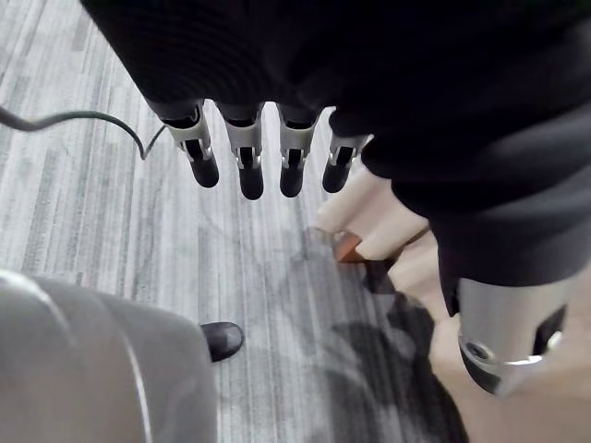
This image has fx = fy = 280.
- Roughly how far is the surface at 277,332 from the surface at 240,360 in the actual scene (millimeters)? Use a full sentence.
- From the surface at 277,332 to the surface at 240,360 it is 88 millimetres.
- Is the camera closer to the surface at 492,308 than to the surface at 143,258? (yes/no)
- Yes.
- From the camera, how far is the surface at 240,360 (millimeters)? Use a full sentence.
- From the viewpoint of this photo, the surface at 240,360 is 550 millimetres away.
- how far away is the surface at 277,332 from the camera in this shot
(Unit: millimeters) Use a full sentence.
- The camera sees the surface at 277,332 at a depth of 581 millimetres.
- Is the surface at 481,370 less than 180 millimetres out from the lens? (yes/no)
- Yes.
